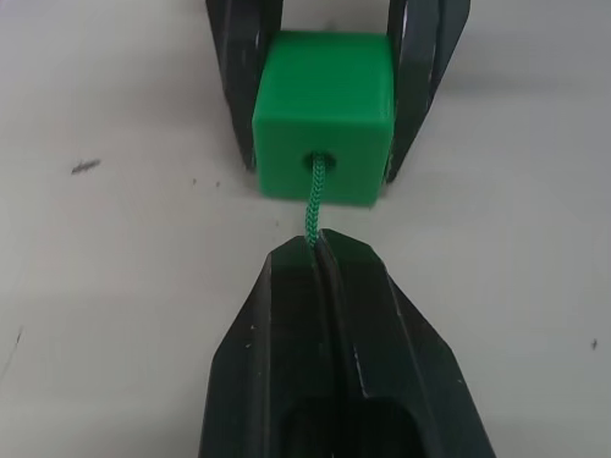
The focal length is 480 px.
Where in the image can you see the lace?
(310, 207)

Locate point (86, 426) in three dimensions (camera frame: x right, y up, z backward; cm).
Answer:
(-4.0, -3.7, -8.7)

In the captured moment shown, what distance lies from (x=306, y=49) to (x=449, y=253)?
5.5cm

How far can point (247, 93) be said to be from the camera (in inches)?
4.10

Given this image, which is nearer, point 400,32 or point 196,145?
point 400,32

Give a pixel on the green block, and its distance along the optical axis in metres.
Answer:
(320, 116), 0.095 metres

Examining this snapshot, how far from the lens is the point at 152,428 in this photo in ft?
0.287

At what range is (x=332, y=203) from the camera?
116mm

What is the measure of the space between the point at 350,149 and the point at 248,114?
0.080 ft

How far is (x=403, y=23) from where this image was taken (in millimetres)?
102

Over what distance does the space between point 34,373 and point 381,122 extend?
0.276ft

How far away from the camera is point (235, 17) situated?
0.102m

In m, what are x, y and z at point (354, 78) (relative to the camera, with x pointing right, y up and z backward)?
(0.010, 0.031, -0.100)

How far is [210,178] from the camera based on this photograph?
119mm

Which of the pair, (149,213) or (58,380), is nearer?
(58,380)

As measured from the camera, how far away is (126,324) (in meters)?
0.098

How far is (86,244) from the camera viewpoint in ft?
0.353
